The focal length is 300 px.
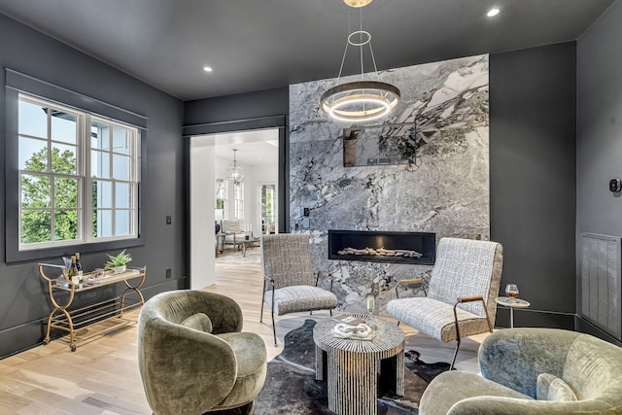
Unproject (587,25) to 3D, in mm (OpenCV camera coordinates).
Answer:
(2611, -1716, 2875)

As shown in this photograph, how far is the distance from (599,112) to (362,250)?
2.69 m

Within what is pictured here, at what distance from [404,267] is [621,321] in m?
1.84

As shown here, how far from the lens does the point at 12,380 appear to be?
230cm

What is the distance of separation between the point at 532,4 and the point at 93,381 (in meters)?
4.61

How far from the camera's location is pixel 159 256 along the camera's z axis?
171 inches

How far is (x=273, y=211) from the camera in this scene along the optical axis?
11547mm

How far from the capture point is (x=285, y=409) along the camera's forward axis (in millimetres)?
1939

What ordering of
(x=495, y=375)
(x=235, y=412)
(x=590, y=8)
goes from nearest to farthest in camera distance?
(x=495, y=375) < (x=235, y=412) < (x=590, y=8)

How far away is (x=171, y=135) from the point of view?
459cm

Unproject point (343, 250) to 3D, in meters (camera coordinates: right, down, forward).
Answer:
(0.43, 0.56, 3.99)

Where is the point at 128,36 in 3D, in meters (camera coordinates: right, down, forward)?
(-1.80, -1.69, 3.01)

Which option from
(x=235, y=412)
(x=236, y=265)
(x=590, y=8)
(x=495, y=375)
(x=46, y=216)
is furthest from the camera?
(x=236, y=265)

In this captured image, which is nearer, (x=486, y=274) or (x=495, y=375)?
(x=495, y=375)

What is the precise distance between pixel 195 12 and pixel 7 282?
9.58 ft

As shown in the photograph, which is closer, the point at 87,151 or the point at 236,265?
the point at 87,151

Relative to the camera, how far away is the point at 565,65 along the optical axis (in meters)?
3.17

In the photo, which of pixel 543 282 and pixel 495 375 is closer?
pixel 495 375

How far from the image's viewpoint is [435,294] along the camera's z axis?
9.91 ft

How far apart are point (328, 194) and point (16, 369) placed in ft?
11.1

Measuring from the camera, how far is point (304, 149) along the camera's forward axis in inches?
162

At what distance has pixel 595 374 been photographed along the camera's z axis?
1.18 meters

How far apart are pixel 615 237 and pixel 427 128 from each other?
197cm
